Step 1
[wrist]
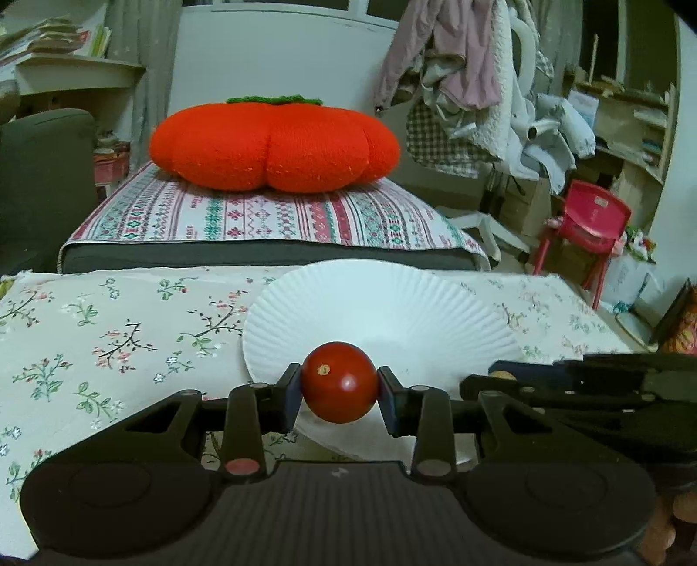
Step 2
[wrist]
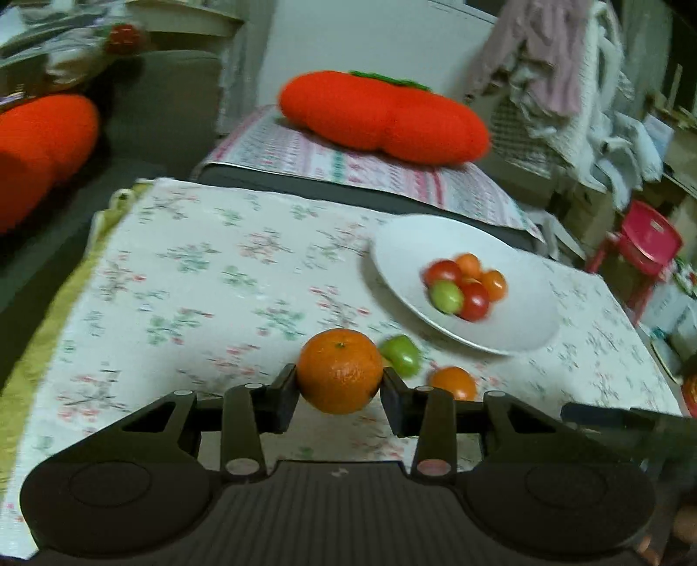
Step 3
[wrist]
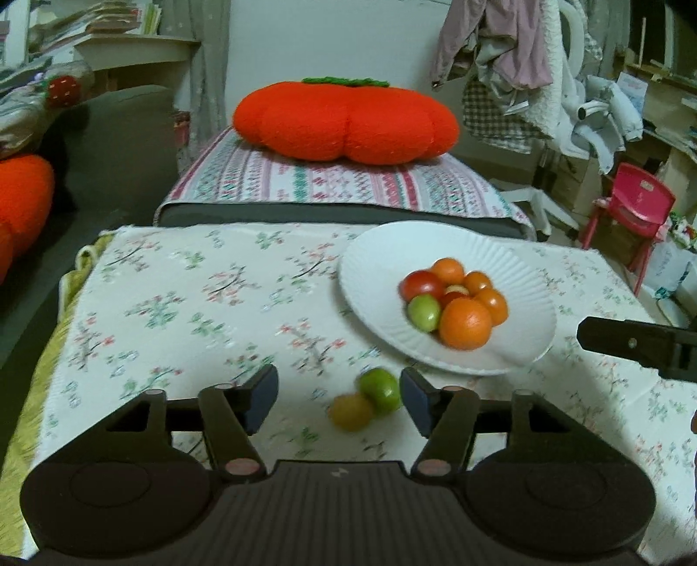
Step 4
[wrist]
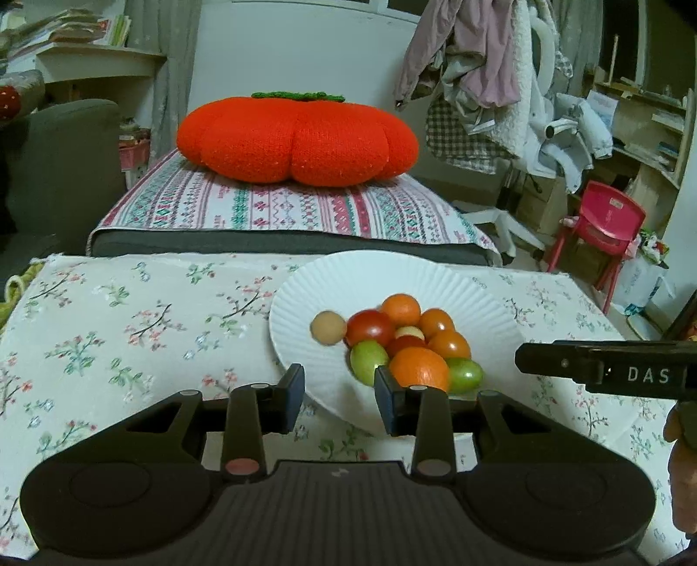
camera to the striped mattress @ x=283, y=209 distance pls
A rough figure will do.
0.37 meters
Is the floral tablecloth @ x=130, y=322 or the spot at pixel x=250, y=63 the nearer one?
The floral tablecloth @ x=130, y=322
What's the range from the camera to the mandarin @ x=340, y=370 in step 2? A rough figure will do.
0.13 meters
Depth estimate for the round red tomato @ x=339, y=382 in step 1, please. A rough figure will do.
0.13 meters
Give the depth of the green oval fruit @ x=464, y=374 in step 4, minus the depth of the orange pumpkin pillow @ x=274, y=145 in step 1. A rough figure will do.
-0.11 meters
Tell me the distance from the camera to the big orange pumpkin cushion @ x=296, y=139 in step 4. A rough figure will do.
0.34 meters
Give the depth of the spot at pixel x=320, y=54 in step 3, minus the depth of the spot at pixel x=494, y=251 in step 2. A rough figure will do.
1.03 meters
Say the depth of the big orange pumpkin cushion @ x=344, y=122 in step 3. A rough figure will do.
0.37 meters
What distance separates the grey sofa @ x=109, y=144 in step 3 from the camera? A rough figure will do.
0.32 meters
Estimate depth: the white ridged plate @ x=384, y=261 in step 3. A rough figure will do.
0.33 meters
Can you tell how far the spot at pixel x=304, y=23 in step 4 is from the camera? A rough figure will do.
1.26 meters
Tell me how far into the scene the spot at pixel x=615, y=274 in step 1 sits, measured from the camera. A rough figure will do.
1.10 meters
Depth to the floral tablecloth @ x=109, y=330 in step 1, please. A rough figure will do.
0.22 meters
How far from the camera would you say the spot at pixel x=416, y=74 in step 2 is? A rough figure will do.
1.47 meters
